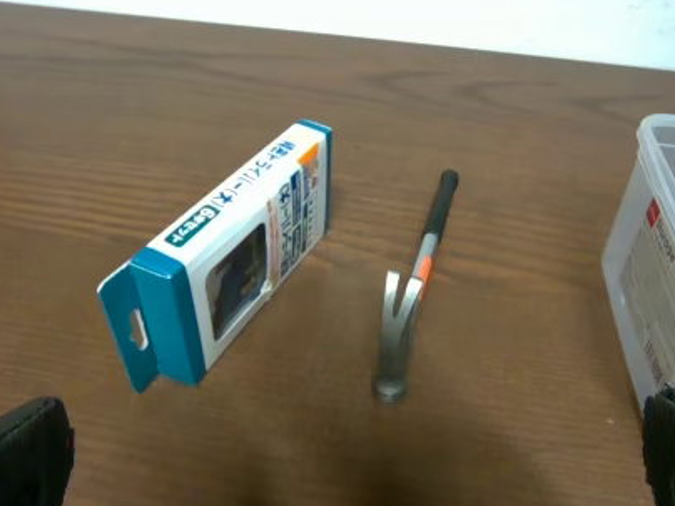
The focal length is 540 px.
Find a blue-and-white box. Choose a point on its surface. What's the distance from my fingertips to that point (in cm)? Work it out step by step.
Where the fingertips would meet: at (369, 420), depth ≈ 9.5 cm
Blue-and-white box: at (229, 253), depth ≈ 24.4 cm
Ahead = object depth − fingertip depth = 24.4 − 9.5 = 14.9 cm
Right of the fingertips ≈ -6.4 cm
Down from the fingertips ≈ -2.3 cm
Total distance = √(ahead² + right² + down²) = √(14.9² + (-6.4)² + (-2.3)²) = 16.4 cm
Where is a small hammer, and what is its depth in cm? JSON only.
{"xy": [411, 288], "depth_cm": 23.9}
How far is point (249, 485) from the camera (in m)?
0.23
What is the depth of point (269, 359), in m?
0.28
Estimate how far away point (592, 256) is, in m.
0.35
